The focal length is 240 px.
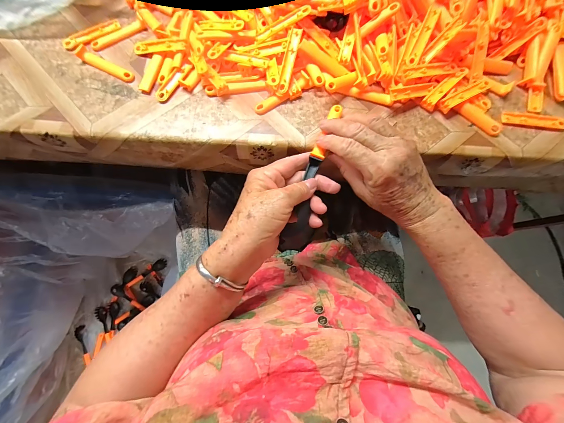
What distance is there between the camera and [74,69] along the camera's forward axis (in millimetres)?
315

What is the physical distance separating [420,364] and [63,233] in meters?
0.733

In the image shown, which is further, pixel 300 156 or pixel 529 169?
pixel 529 169

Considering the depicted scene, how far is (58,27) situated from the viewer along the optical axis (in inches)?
12.83

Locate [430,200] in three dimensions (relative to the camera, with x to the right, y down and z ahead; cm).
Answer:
(15.7, -1.2, 25.9)

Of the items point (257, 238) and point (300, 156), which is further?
point (300, 156)

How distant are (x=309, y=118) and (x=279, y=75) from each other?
0.063 meters

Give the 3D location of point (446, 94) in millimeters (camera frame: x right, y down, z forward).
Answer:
(205, -146, 305)

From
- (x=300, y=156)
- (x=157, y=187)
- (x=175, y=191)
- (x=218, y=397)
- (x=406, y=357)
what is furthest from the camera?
(x=157, y=187)

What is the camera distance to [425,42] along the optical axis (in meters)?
0.300

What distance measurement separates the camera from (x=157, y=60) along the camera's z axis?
31.7cm

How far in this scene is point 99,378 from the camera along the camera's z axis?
8.66 inches

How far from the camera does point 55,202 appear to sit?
1.855ft

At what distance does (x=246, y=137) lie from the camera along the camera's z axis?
0.301 metres

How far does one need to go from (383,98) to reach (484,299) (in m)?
0.250

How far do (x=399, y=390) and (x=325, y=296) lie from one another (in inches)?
4.48

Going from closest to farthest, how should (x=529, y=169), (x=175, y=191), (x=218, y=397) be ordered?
1. (x=218, y=397)
2. (x=529, y=169)
3. (x=175, y=191)

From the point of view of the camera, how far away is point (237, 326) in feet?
0.794

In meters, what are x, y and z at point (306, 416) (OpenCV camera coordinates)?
(0.017, 0.141, 0.168)

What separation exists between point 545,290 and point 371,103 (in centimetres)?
141.8

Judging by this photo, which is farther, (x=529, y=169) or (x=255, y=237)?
(x=529, y=169)

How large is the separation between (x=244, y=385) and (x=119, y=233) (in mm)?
569

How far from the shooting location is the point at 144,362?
21.7 cm
